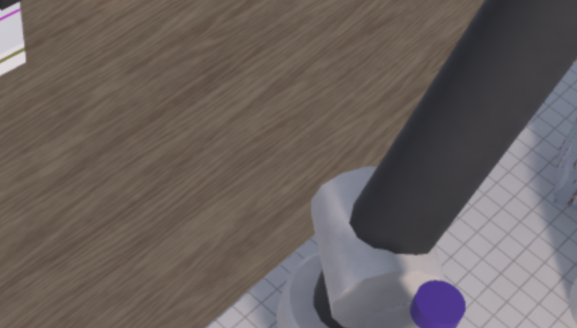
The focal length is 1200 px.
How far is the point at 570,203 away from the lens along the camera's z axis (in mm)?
1026

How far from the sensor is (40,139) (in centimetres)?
187.9

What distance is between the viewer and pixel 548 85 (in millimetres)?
671

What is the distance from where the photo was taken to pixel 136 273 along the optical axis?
1.761 metres

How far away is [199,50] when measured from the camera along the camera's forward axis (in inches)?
81.15

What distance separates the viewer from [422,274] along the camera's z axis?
786 millimetres

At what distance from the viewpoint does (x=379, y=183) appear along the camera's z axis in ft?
2.525
